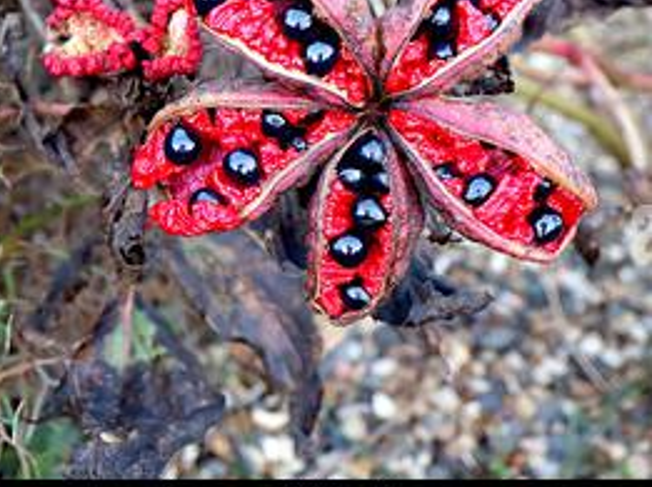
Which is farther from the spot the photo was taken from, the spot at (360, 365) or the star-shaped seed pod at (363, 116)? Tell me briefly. That would be the spot at (360, 365).
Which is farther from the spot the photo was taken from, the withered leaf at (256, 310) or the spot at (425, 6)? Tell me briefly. That would be the withered leaf at (256, 310).
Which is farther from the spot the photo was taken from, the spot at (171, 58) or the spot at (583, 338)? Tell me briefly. That would be the spot at (583, 338).
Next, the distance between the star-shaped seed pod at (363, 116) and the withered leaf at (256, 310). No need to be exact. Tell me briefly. About 73 millimetres apart.
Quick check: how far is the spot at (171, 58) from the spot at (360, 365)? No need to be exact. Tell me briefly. Somewhere around 163 millimetres.
